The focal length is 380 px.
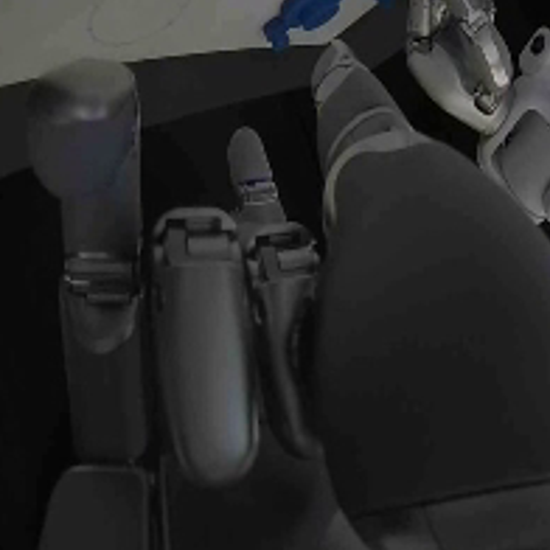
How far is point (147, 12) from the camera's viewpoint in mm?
194

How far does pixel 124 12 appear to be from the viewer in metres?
0.184

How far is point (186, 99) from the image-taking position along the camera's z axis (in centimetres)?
38.2

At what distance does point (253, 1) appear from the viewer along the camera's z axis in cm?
24.7

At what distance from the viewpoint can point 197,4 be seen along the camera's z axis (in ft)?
0.703

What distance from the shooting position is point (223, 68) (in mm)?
357

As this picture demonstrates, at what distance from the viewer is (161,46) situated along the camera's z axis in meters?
0.242

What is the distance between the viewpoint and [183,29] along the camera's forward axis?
0.235m
